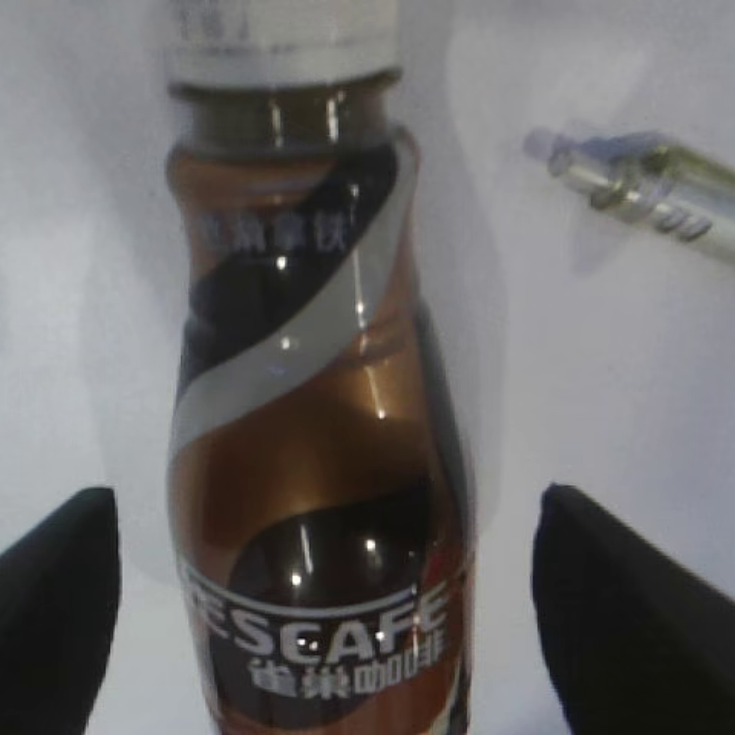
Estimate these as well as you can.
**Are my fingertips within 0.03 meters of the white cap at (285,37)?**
no

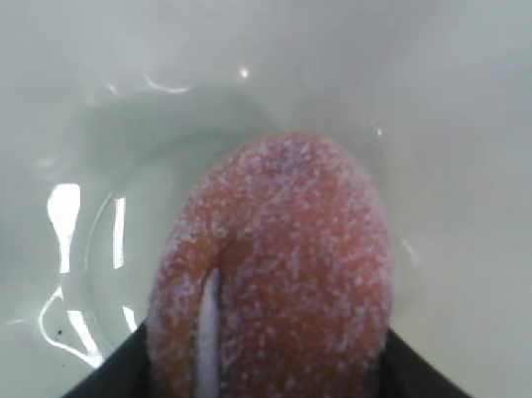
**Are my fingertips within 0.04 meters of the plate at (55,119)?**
no

